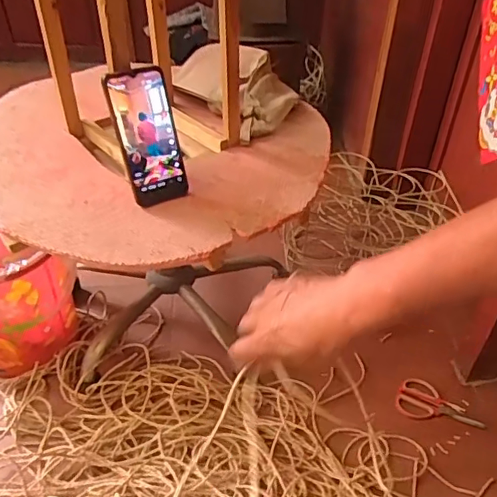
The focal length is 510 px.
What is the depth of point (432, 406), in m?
0.99
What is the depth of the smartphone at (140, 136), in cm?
65.7
